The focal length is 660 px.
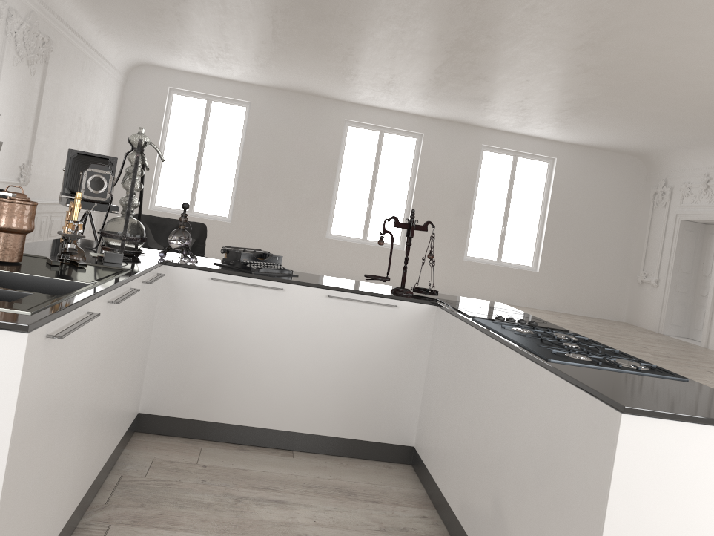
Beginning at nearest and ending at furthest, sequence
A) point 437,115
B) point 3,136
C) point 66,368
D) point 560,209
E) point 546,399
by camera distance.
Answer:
point 66,368, point 546,399, point 3,136, point 437,115, point 560,209

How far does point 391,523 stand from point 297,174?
11.7 metres

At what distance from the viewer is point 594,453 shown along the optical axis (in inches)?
71.5

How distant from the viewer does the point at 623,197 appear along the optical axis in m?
15.1

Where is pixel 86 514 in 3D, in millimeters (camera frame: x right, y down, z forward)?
(-1011, 914, 2522)

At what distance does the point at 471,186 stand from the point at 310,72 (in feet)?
15.7

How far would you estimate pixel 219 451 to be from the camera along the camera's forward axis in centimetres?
335

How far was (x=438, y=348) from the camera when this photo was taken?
342 centimetres

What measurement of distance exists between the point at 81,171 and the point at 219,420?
163 inches

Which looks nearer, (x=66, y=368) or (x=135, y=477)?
(x=66, y=368)

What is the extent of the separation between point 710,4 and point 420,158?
856 centimetres

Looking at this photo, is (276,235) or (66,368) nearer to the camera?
(66,368)

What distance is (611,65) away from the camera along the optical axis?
843 centimetres

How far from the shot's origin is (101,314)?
85.9 inches

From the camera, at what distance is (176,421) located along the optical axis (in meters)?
3.44

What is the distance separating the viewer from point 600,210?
1502 centimetres

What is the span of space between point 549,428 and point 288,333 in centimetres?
169

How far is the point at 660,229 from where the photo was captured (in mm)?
14371

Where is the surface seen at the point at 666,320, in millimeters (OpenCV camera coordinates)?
(6458, 1078, 13841)

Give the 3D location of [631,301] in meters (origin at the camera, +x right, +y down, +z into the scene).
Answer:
(6.27, 0.76, 15.14)

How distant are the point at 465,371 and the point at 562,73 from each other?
7.39 m

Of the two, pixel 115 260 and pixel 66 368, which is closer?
pixel 66 368

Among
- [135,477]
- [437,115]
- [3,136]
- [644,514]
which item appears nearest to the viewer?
[644,514]
